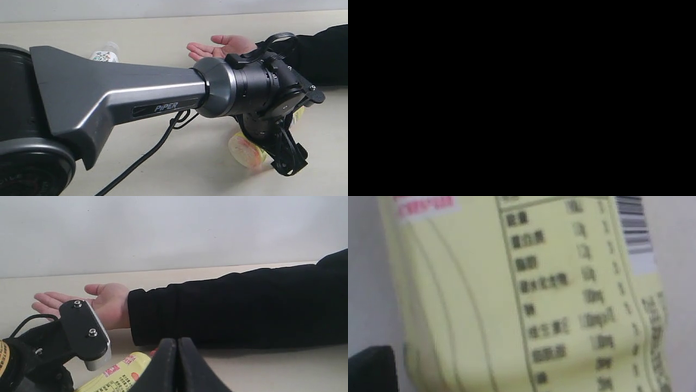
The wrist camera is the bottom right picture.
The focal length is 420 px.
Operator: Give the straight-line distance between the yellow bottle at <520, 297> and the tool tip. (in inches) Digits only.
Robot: 2.2
